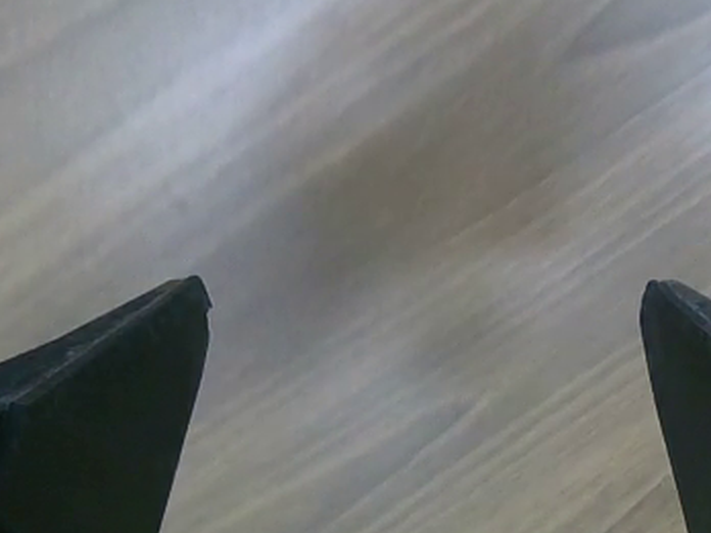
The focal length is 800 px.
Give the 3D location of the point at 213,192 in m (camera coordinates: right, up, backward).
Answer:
(-0.038, 0.021, -0.226)

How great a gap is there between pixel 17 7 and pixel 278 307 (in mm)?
105

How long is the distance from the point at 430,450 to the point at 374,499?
0.076ft

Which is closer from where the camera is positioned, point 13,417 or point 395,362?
point 13,417

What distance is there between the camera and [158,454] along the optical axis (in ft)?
0.44

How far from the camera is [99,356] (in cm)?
11.3

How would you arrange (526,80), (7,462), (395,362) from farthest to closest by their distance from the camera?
(395,362) > (526,80) > (7,462)

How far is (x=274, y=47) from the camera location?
0.700 ft

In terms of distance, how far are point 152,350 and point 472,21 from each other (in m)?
0.13

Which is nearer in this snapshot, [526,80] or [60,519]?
[60,519]

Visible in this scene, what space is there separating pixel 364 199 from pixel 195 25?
0.06m

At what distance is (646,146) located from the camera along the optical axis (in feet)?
0.70

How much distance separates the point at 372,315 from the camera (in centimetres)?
23.3

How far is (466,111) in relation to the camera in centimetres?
21.4

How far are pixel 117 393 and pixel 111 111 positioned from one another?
0.402ft

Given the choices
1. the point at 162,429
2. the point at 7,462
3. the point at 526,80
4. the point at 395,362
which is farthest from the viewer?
the point at 395,362

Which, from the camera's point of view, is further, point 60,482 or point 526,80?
point 526,80

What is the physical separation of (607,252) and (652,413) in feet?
0.17

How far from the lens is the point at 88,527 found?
4.39 inches

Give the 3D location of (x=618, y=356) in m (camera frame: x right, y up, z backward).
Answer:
(0.078, -0.027, -0.232)

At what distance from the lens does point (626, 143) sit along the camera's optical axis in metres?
0.21

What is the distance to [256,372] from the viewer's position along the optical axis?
0.24 metres

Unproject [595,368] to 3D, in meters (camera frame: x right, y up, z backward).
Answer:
(0.071, -0.030, -0.233)
